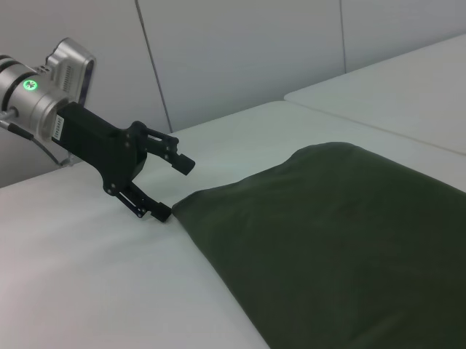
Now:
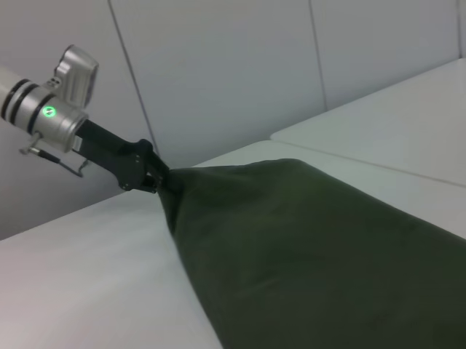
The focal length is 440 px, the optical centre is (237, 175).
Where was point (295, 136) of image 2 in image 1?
[311, 98]
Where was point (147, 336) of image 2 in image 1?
[142, 299]
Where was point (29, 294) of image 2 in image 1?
[23, 245]
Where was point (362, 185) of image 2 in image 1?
[379, 155]
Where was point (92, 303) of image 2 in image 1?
[87, 260]
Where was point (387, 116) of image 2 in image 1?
[410, 83]
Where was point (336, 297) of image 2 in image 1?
[344, 275]
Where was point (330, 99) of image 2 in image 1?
[350, 62]
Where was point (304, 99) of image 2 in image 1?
[323, 60]
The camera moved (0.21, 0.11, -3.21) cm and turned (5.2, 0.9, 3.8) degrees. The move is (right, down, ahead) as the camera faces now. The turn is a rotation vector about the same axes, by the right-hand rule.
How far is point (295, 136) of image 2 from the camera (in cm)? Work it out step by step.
In image 1: (311, 98)
Lens distortion: small
With the camera's turn undone = (311, 98) rotated by (-5.2, -0.9, -3.8) degrees = (299, 134)
Parallax in x = 299 - 295 = 4 px, too small to triangulate
Estimated depth ~ 86.5 cm
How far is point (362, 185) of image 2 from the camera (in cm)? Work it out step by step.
In image 1: (379, 155)
Lens distortion: small
With the camera's turn undone = (379, 155) rotated by (-5.2, -0.9, -3.8) degrees = (371, 186)
Parallax in x = 371 - 362 = 9 px, too small to triangulate
Estimated depth ~ 57.9 cm
